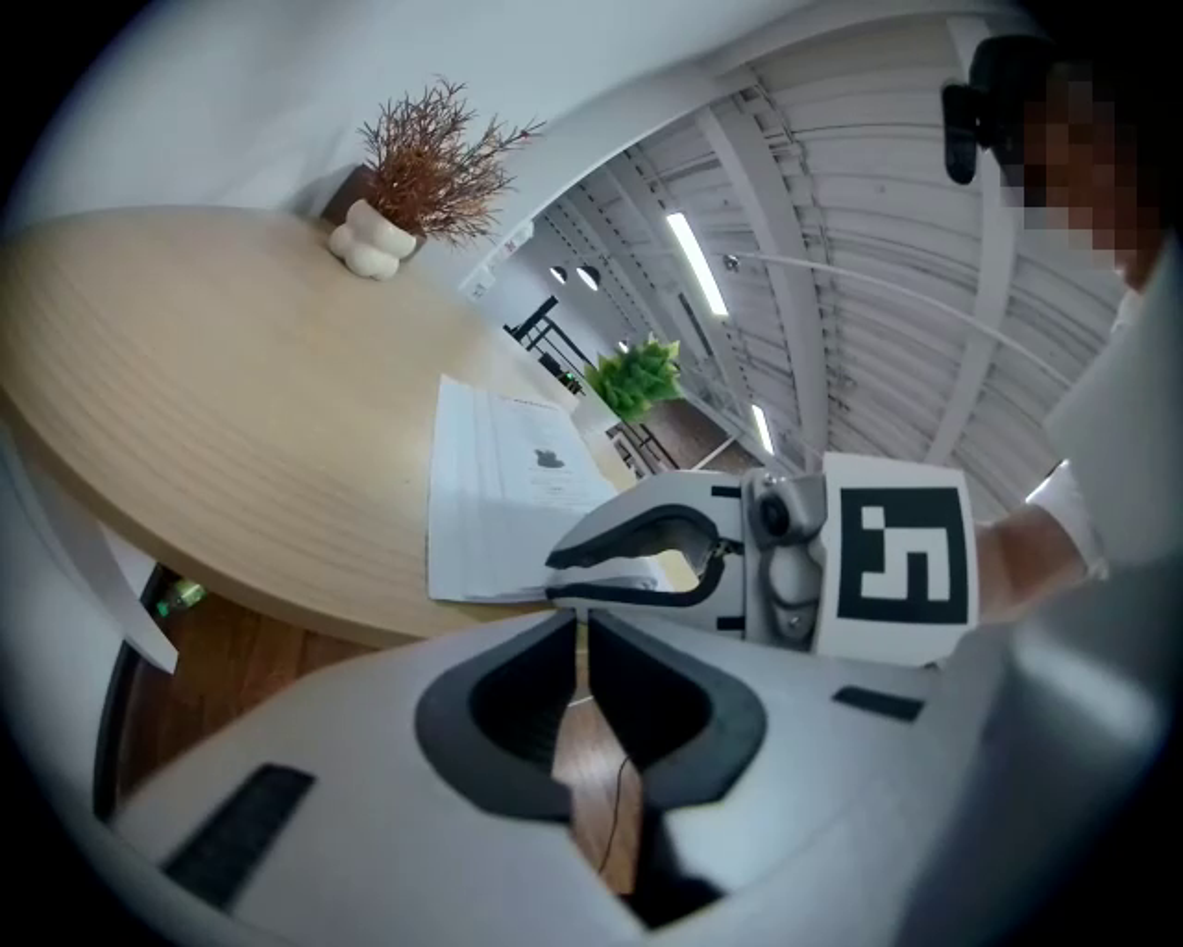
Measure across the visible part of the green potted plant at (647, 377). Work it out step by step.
Actual size ≈ 18.7 cm
Edges: (599, 396), (677, 366)
Apparent size = √((677 − 599)² + (396 − 366)²) = 84 px
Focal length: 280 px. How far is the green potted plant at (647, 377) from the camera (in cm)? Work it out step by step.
Depth = focal length × actual size / apparent size = 280 × 18.7 / 84 = 62.3 cm
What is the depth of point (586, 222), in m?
3.82
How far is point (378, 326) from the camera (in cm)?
23.5
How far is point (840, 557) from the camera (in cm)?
8.7
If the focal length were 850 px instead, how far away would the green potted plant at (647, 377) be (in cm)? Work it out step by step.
Depth = focal length × actual size / apparent size = 850 × 18.7 / 84 = 189.2 cm
